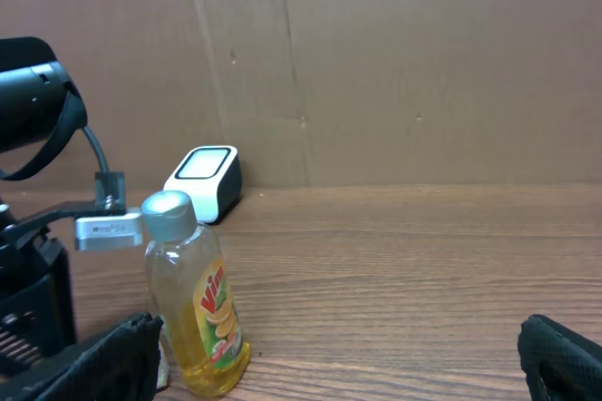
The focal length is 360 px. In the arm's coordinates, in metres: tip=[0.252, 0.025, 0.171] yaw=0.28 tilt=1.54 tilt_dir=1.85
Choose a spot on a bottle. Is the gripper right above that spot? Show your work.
Bottle: pixel (188, 284)
Where the gripper would land: below the picture
Error right in the picture: about -0.117 m
Error up in the picture: about 0.126 m
Picture right, in the arm's axes = (cos(yaw), sin(yaw)) = (cos(0.28), sin(0.28)) = (0.961, 0.276)
Picture up, in the arm's axes = (-sin(yaw), cos(yaw)) = (-0.276, 0.961)
Move = error right * picture right + error up * picture up = -0.117 * (0.961, 0.276) + 0.126 * (-0.276, 0.961) = (-0.147, 0.089) m
Goal = tip + move = (0.252, 0.025) + (-0.147, 0.089) = (0.105, 0.114) m
Length of the move = sqrt((-0.147)^2 + 0.089^2) = 0.172 m
Lined up (within 0.02 m)? 0.172 >= 0.02, so no
